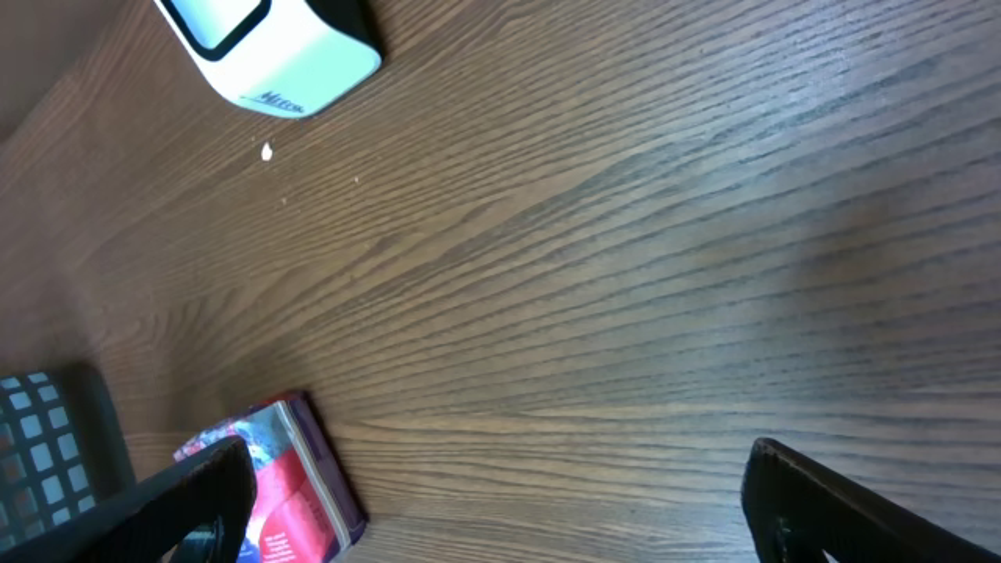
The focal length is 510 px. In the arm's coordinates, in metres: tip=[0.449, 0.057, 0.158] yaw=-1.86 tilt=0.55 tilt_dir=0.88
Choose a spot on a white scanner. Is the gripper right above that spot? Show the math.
White scanner: at (283, 53)
Where the gripper would land: (673, 287)
Gap right in the image ≈ -0.193 m
Gap up in the image ≈ 0.111 m
Image right, in the arm's axes = (cos(yaw), sin(yaw)) = (cos(-1.86), sin(-1.86)) = (-0.285, -0.958)
Image up, in the arm's axes = (-sin(yaw), cos(yaw)) = (0.958, -0.285)
Move = gap right × image right + gap up × image up = -0.193 × (-0.285, -0.958) + 0.111 × (0.958, -0.285) = (0.161, 0.153) m
New position = tip + move = (0.449, 0.057) + (0.161, 0.153) = (0.610, 0.210) m
Distance to move = √(0.161² + 0.153²) = 0.222 m
Lined up (within 0.02 m)? 0.222 ≥ 0.02, so no
